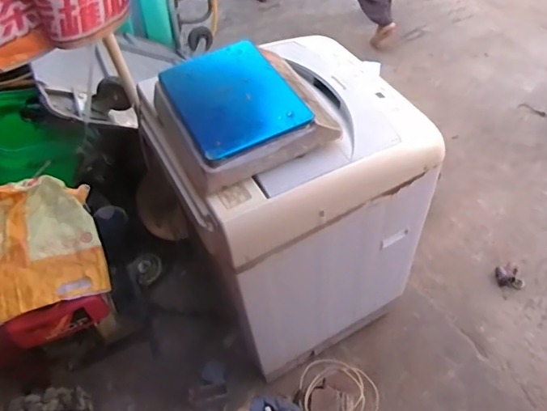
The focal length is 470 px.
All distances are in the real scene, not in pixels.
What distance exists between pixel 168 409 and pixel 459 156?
1.720m

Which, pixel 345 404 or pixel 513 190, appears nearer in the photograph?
pixel 345 404

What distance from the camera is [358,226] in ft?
3.554

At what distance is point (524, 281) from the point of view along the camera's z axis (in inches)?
73.98

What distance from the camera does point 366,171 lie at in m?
0.943

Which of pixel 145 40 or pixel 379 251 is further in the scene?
pixel 145 40

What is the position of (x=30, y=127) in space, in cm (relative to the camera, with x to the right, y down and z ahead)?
(-88.2, -28.3, 171.7)

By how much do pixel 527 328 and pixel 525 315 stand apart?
2.28 inches

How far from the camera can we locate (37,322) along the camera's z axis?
1.066 m

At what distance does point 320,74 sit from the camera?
3.817 ft

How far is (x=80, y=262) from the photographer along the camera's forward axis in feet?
3.644

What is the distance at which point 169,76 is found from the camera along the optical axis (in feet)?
3.363

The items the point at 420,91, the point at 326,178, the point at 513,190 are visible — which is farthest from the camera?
the point at 420,91

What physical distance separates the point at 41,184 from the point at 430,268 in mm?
1443

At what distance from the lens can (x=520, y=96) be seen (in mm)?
2460

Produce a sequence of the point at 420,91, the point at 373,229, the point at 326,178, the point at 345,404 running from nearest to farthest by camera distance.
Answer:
the point at 326,178
the point at 373,229
the point at 345,404
the point at 420,91

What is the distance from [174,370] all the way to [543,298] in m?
1.433

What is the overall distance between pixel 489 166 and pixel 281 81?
1.641 meters

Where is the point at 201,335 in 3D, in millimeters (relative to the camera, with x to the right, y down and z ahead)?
(-257, 466, 1701)

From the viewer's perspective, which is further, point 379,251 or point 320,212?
point 379,251

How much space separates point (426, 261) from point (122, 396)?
125.6 cm

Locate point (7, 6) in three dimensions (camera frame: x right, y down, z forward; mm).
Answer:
(-420, -314, 748)

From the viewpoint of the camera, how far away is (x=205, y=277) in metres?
1.871
